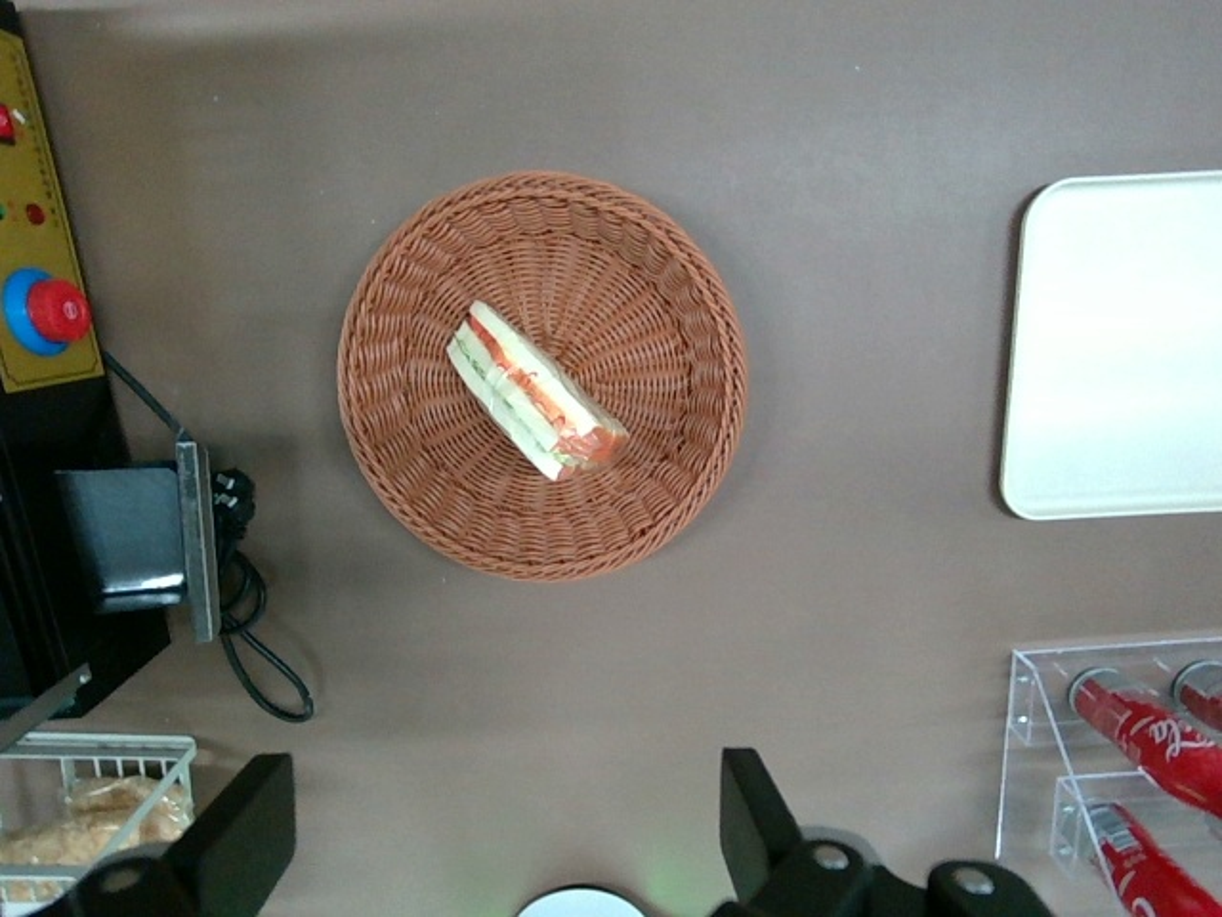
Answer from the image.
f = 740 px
range to the basket near (596, 276) (inches) ... 22
the basket near (596, 276) width estimate (inches) ... 11
